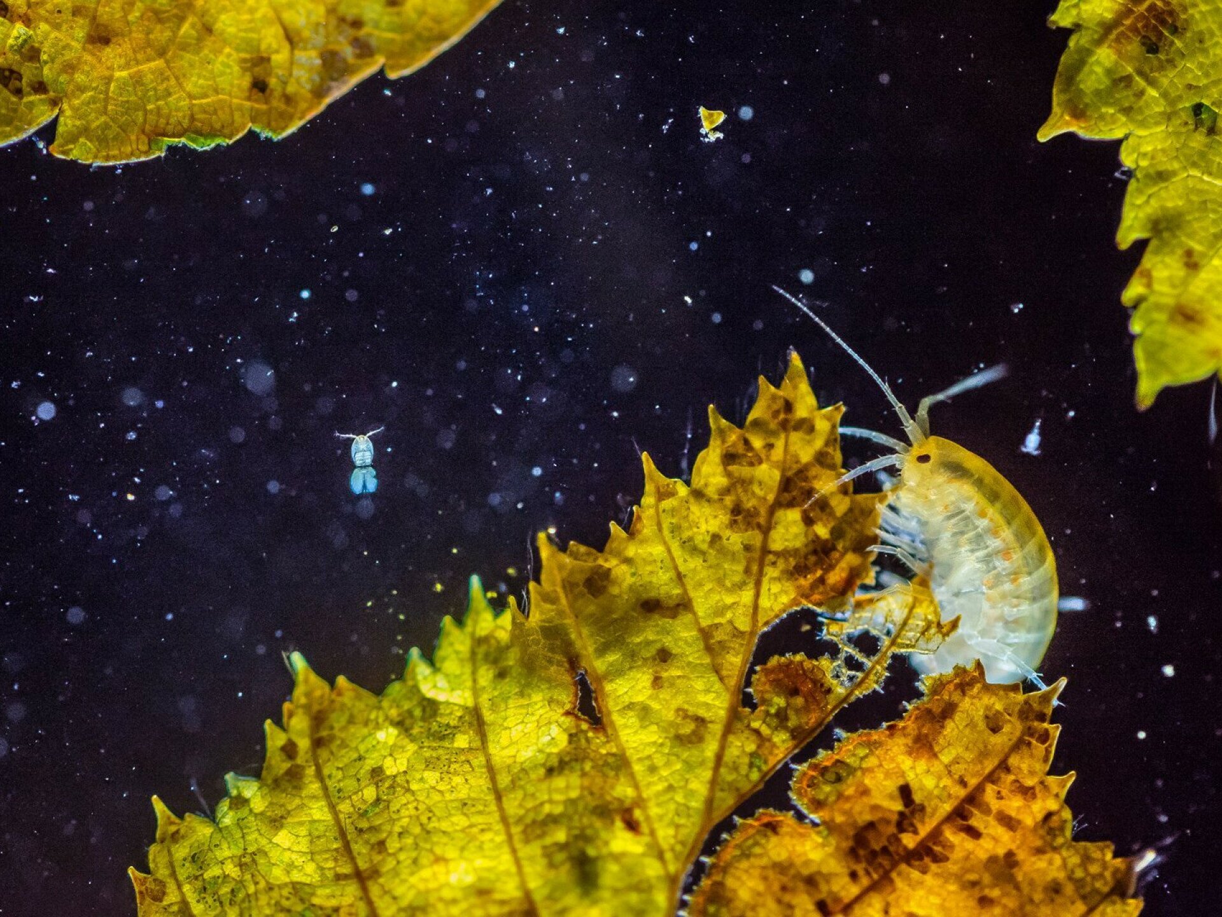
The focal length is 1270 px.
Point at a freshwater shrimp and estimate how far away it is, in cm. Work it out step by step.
Position in the image: (963, 539)
Edges: (776, 286), (1037, 682)
Span in the image = sqrt((1037 - 776)^2 + (682 - 286)^2) = 474 px
Physical span: about 1.5 cm
Depth = focal length * physical span / span in the image = 1270 * 1.5 / 474 = 4.0 cm
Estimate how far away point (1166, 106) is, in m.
0.033
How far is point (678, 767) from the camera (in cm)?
3.1
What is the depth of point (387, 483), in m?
0.039
